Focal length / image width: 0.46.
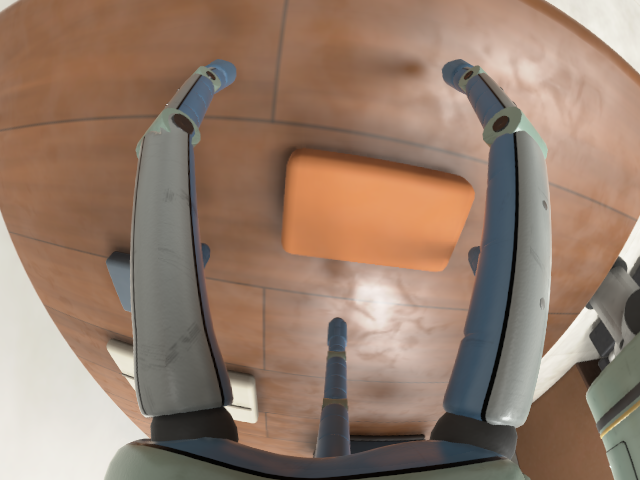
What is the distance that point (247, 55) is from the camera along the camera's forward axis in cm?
14.8

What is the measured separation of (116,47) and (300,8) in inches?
5.19

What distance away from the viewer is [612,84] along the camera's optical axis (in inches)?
4.88

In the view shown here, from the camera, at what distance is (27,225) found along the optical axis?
8.97 inches

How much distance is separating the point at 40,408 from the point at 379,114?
2.612 ft

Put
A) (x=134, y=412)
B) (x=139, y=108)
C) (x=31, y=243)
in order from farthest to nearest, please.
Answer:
(x=134, y=412), (x=31, y=243), (x=139, y=108)

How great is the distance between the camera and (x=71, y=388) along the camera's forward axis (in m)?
0.464

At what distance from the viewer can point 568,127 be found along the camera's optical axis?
0.500ft

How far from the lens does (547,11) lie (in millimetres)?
110

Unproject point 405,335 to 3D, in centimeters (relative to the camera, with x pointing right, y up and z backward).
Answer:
(8.7, -9.7, -27.7)

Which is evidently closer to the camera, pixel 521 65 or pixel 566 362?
pixel 521 65

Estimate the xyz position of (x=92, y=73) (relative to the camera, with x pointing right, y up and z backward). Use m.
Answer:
(-0.171, 0.125, -0.147)

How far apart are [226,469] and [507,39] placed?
0.227m

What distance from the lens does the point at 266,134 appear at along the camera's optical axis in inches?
6.95

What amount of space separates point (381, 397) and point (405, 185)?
1.036 ft

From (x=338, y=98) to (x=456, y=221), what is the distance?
0.106 meters

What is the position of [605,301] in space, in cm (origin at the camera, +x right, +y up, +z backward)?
(49.6, -10.7, -32.7)

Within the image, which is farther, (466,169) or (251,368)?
(251,368)

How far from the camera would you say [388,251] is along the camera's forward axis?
187mm

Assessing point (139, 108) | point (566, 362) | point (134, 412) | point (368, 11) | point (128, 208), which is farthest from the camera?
point (566, 362)

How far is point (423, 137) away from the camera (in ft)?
0.564

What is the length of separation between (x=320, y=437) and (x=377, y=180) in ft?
0.449

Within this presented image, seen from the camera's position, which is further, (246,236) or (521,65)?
(246,236)
